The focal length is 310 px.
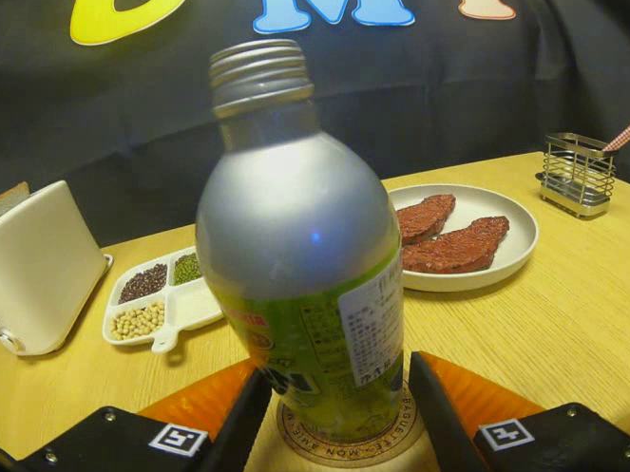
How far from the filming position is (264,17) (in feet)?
1.341

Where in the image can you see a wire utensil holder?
(579, 172)

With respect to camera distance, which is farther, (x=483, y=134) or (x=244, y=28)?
(x=483, y=134)

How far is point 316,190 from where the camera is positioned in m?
0.069

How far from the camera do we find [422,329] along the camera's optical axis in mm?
199

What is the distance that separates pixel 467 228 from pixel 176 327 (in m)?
0.280

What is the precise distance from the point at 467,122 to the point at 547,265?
48.9 centimetres

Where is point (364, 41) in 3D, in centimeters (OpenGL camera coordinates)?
(8.3, 41.5, -46.5)

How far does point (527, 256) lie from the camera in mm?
207

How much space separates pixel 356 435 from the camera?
0.113m

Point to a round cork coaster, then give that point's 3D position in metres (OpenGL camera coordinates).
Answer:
(352,452), at (0.015, -0.120, -0.115)

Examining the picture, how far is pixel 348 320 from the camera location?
0.075 meters

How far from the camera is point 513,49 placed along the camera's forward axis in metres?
0.510

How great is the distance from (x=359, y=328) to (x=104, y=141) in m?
0.558

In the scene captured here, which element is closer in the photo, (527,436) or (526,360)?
(527,436)

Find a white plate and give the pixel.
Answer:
[515, 250]

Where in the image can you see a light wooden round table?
(605, 311)

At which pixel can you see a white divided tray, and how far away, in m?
(192,310), 0.246 m

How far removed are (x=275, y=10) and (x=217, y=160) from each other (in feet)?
1.096

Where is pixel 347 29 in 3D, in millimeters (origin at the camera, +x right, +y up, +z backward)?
(49, 434, -449)

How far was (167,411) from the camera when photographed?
8.6cm

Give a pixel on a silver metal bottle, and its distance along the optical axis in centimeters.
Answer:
(299, 245), 6.6 centimeters

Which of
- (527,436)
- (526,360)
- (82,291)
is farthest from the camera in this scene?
(82,291)
